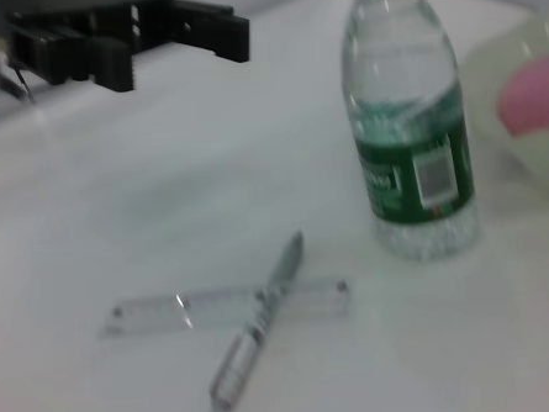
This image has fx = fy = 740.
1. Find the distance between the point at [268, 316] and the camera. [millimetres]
~414 millimetres
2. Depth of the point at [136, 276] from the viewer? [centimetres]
~49.3 centimetres
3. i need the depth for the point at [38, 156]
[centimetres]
~70.4 centimetres
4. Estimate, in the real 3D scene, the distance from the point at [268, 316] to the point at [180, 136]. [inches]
~11.2 inches
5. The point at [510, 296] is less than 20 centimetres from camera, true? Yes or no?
no
